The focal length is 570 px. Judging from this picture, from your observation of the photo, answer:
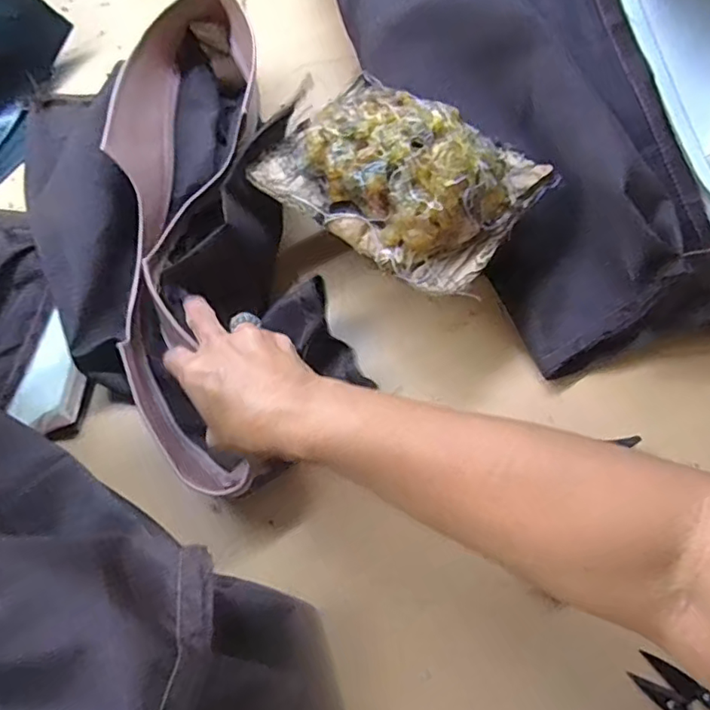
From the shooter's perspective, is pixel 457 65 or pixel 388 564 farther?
pixel 457 65

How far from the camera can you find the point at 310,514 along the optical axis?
37.1 cm

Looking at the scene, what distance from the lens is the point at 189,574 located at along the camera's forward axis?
25.5 cm

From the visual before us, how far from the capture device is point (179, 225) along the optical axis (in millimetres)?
422

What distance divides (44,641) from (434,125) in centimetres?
30.1

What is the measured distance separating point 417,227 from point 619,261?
0.140m

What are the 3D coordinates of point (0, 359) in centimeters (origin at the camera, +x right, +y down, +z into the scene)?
(-24.8, 0.3, 40.3)

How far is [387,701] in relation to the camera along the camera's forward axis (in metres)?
0.330

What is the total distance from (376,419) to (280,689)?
0.177 meters

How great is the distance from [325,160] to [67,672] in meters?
0.290

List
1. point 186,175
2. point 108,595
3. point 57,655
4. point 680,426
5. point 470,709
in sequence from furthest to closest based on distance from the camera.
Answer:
point 186,175 → point 680,426 → point 470,709 → point 108,595 → point 57,655

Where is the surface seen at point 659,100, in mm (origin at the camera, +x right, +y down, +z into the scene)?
(189, -158, 355)

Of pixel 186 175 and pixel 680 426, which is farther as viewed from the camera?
pixel 186 175

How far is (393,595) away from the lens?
351 mm

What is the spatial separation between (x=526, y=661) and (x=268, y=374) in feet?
0.749

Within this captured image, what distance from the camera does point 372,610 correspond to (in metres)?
0.347

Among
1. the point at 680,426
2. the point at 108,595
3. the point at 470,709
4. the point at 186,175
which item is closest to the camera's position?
the point at 108,595

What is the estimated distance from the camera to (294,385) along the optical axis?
306 mm

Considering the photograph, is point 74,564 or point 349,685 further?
point 349,685

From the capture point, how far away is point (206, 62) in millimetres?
473

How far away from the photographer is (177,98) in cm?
45.8

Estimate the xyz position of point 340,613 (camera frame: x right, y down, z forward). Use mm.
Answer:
(-9, 156, 346)

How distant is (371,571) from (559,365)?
185 millimetres
